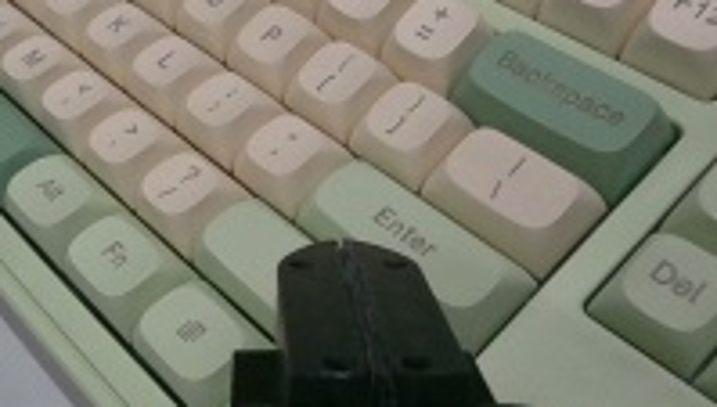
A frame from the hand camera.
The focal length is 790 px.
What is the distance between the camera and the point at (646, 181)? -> Its depth is about 14.0 centimetres.
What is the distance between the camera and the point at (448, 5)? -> Its depth is about 15.9 centimetres.
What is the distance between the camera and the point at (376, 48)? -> Its depth is about 16.4 centimetres.
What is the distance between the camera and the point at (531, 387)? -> Its depth is about 12.4 centimetres.
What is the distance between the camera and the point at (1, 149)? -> Its depth is about 16.1 centimetres.
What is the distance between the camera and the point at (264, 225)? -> Its depth is about 14.1 centimetres.
